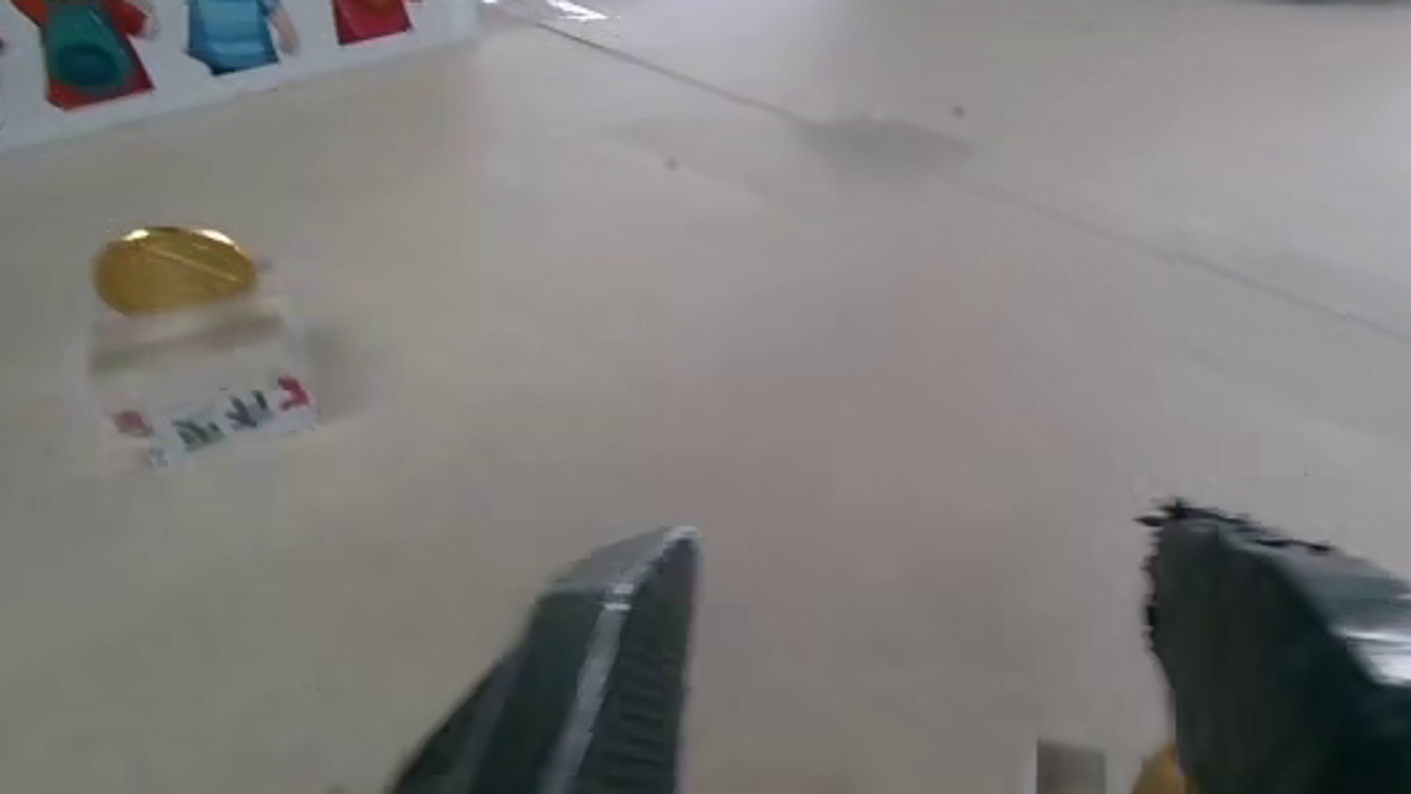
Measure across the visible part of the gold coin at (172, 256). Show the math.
True span ≈ 1.3 cm
Endpoints: (169, 227), (179, 307)
Span in pixels = √((179 − 169)² + (307 − 227)²) = 81 px
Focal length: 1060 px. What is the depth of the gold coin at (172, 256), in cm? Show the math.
Distance = focal length × true span ÷ span in pixels = 1060 × 1.3 ÷ 81 = 17.0 cm
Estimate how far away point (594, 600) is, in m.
0.080
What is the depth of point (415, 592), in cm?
15.5
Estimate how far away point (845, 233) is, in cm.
24.3
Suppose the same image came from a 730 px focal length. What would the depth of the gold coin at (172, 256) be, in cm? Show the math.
Distance = focal length × true span ÷ span in pixels = 730 × 1.3 ÷ 81 = 11.7 cm
